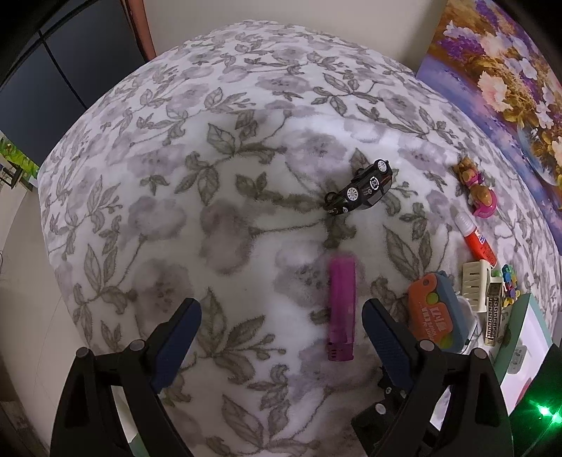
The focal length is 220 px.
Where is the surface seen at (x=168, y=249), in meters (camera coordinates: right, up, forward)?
(-0.097, -0.007, 0.169)

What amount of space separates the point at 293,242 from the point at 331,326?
2.82 inches

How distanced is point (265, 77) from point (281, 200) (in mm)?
211

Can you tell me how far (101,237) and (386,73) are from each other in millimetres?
494

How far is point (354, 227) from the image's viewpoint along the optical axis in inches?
6.95

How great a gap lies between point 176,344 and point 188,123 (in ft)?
0.781

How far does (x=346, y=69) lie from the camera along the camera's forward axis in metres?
0.257

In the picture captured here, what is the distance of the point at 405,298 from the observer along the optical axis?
159 millimetres

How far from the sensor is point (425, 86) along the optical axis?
26.2cm

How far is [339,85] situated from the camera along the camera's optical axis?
0.239m

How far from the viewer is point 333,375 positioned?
141 mm

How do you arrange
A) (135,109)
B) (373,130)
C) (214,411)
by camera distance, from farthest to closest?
(135,109) → (373,130) → (214,411)

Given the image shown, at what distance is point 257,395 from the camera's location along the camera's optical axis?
0.447 feet

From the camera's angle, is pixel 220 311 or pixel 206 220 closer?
pixel 220 311

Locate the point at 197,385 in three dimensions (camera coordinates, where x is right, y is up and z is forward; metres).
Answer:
(-0.066, -0.116, 0.137)

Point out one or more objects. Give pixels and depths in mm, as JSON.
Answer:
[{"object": "purple lighter", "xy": [339, 309], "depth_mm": 149}, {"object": "black toy car", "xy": [361, 191], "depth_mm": 154}]

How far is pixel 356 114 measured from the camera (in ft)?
0.721
